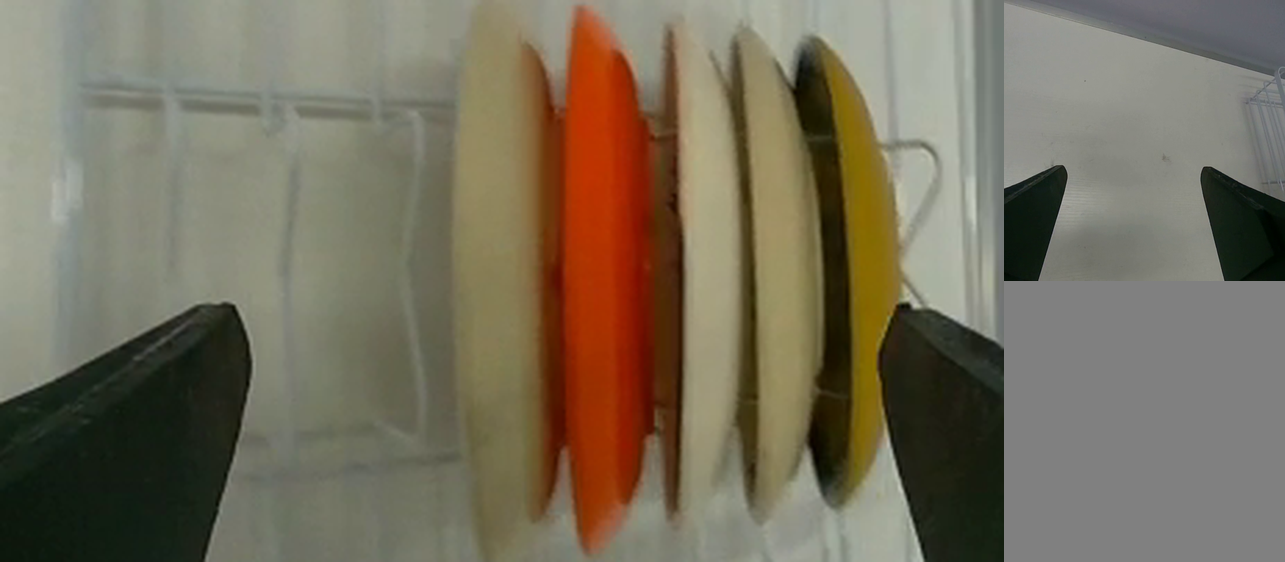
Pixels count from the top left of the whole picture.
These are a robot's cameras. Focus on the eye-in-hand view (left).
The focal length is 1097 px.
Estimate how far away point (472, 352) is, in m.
0.251
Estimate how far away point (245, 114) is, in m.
0.329
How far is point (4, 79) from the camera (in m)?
0.293
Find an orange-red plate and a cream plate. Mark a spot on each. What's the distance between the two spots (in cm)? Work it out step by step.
Orange-red plate: pixel (602, 264), depth ≈ 24.1 cm
Cream plate: pixel (503, 281), depth ≈ 25.1 cm
Gap in the image plane ≈ 2.3 cm
Depth gap = 25.1 - 24.1 = 1.0 cm
Straight-line distance = sqrt(gap in the image plane^2 + depth gap^2) = sqrt(2.3^2 + 1.0^2) = 2.5 cm
